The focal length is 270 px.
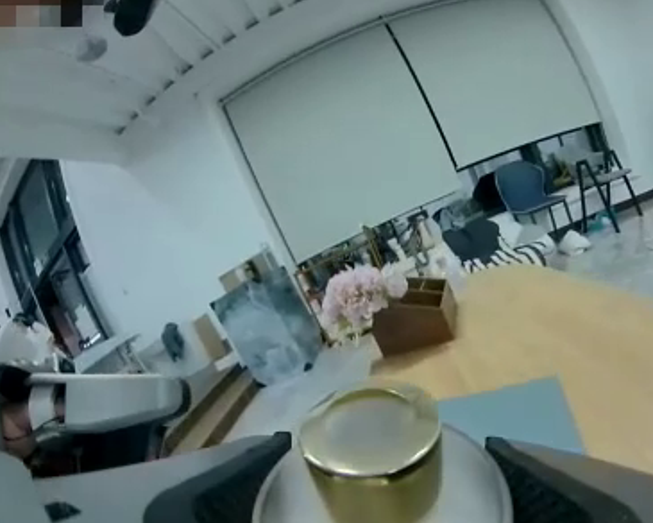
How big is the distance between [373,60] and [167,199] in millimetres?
2412

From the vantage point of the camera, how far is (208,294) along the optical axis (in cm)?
277.3

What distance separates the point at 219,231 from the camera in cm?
265.6

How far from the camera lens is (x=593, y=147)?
6.538 feet

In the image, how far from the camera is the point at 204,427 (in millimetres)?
1659

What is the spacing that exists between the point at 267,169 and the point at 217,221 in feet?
2.252

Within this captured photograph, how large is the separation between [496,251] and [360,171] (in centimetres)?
138.4

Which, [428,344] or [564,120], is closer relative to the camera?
[428,344]

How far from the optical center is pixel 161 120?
103.55 inches

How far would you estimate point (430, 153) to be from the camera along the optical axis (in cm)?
225.9

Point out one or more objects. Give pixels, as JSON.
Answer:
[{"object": "small container", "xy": [373, 473]}]

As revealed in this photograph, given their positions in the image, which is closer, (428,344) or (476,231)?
(428,344)

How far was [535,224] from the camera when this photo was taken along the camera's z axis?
1.637 meters

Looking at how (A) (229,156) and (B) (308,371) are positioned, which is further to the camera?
(A) (229,156)

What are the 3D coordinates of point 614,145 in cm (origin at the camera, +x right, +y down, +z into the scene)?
(277.8, -134.2, 170.4)

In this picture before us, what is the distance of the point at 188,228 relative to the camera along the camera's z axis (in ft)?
8.958

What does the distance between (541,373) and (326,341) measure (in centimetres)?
216.9

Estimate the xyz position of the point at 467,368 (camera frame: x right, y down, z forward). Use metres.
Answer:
(0.226, 0.171, 0.372)
